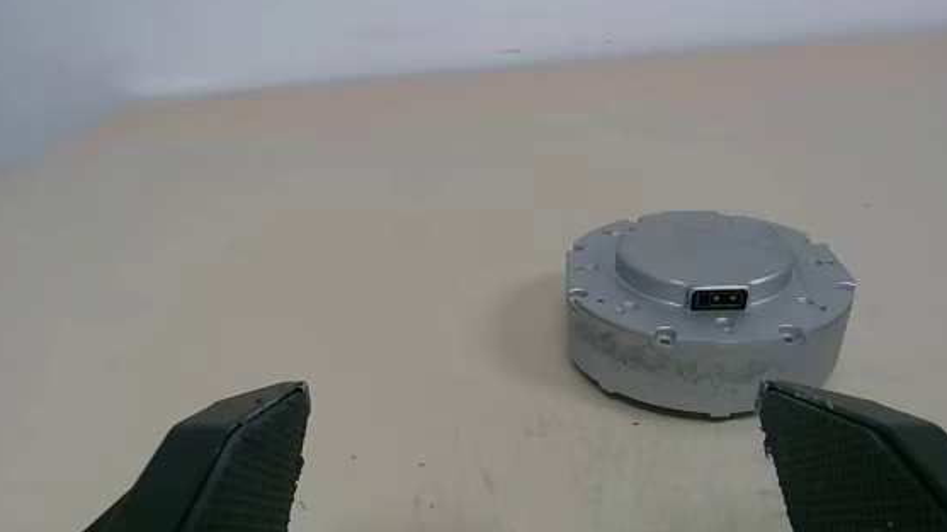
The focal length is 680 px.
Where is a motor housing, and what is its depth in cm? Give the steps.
Position in the image: (686, 371)
Edge pixels: (566, 291), (843, 334)
Apparent size = sqrt((843 - 566)**2 + (334 - 291)**2) = 280 px
True size ~ 7.7 cm
Depth = focal length * true size / apparent size = 680 * 7.7 / 280 = 18.7 cm
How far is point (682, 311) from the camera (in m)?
0.181
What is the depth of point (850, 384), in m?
0.199
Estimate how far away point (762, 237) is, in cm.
19.8
